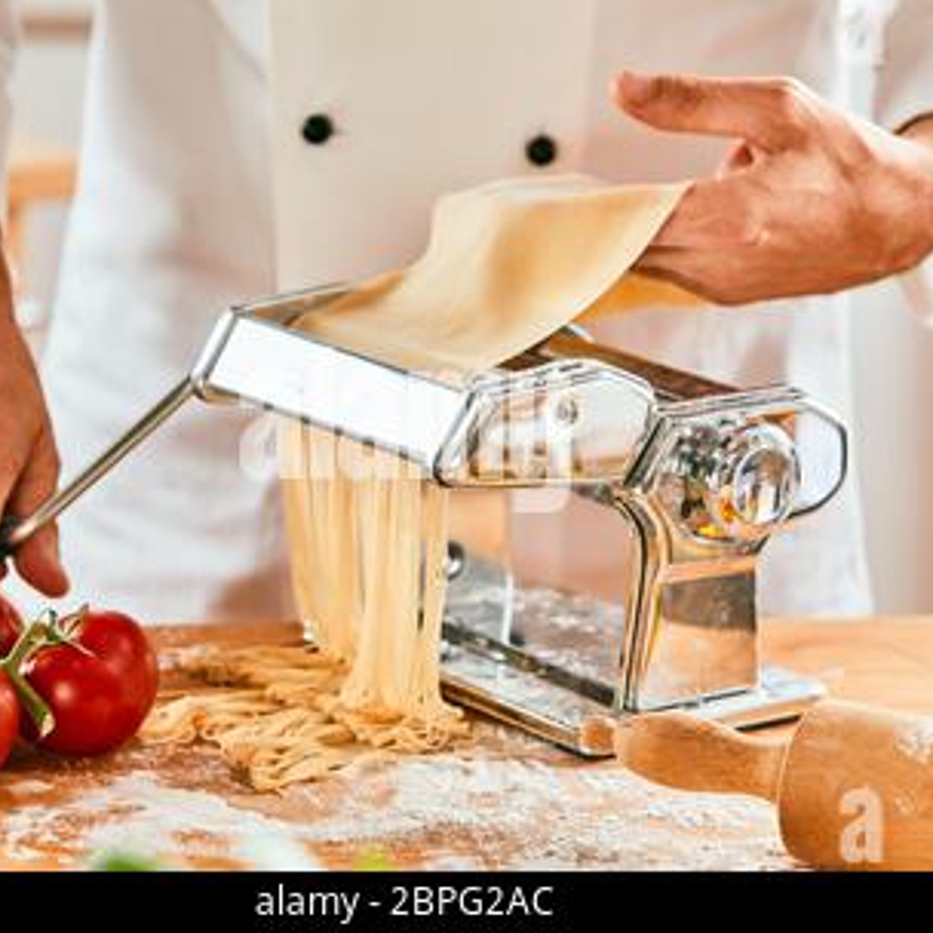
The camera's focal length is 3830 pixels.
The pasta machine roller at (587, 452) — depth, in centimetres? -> 139 centimetres.
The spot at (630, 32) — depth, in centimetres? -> 158 centimetres.
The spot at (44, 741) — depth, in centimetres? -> 140 centimetres.
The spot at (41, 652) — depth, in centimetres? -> 140 centimetres.
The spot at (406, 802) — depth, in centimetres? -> 136 centimetres.
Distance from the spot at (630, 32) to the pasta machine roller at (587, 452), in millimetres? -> 263 millimetres or so.
